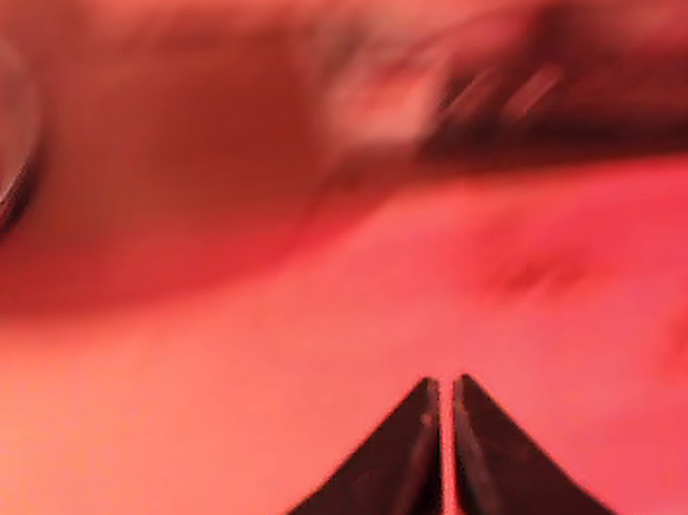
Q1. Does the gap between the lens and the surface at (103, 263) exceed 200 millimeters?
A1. Yes.

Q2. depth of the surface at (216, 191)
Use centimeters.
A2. 39.3 centimeters.

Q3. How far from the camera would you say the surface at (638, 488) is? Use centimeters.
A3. 30.5 centimeters.

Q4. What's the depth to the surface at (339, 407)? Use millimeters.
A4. 324 millimeters.

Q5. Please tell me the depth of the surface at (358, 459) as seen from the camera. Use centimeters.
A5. 10.5 centimeters.

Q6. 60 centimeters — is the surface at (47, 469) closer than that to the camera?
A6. Yes.

